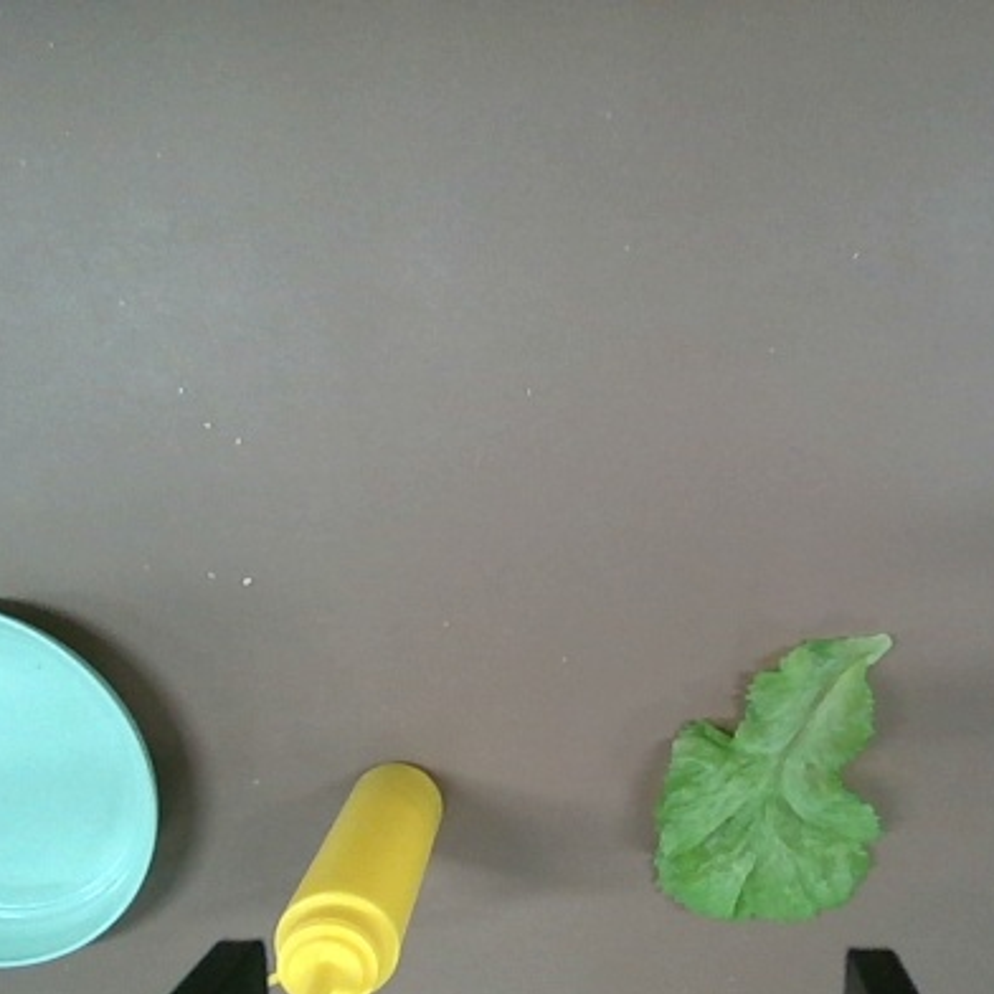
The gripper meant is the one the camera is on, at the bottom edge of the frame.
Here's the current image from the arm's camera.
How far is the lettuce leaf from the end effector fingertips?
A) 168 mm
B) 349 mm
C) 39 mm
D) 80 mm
B)
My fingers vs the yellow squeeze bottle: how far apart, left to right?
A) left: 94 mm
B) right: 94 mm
A)
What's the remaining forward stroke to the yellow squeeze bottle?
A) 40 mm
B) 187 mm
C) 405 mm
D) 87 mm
B)
